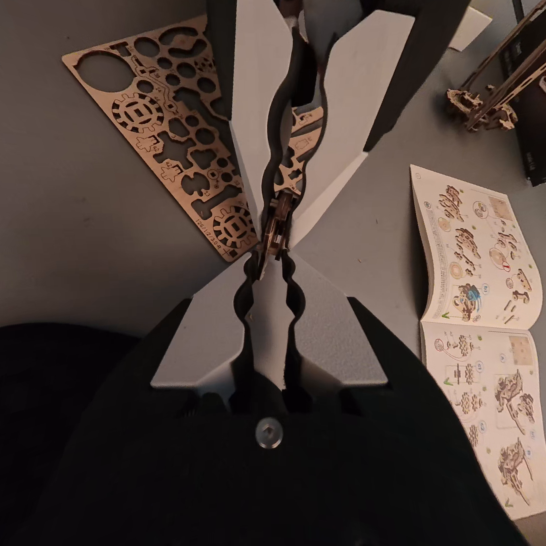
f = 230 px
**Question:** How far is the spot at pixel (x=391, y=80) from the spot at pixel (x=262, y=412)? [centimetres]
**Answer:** ~16.3cm.

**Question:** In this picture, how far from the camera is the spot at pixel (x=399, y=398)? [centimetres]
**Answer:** ~6.0cm.

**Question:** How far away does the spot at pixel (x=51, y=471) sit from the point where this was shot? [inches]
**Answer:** ~3.8in.

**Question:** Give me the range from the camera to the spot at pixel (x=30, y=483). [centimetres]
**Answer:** ~9.4cm.

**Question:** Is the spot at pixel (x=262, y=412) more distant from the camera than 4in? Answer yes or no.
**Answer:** Yes.

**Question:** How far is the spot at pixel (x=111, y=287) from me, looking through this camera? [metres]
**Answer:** ~0.132m.

